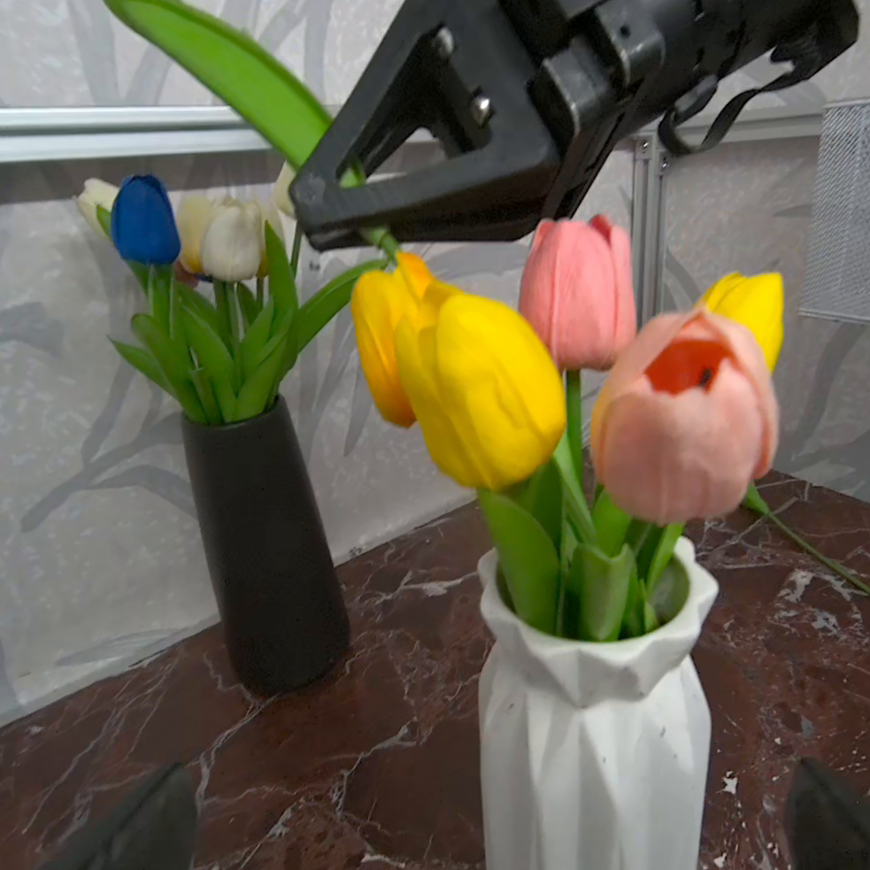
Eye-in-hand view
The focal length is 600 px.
[request] Moving the white vase at pixel (595,713) only sideways to close the gap with the green stem at pixel (760,511), does it go left or right?
[reply] right
[request] To make space for a caption beside the white vase at pixel (595,713), away from the green stem at pixel (760,511), should the image be padded on the right or left edge?
[reply] left
[request] If the camera faces along -z, as in OpenGL, which would have the larger z coordinate, the black vase at pixel (265,536) or the green stem at pixel (760,511)?
[reply] the black vase
[request] If a zoomed-in crop is centered on the flower at pixel (683,415) and I want it on the black vase at pixel (265,536) instead, which way do I slide the crop, left or right?
[reply] left
[request] Would someone be mistaken to describe the flower at pixel (683,415) as smaller than the black vase at pixel (265,536)?
[reply] no
[request] Want the flower at pixel (683,415) closer to the image centre? Push it from which side, left or right?
[reply] right
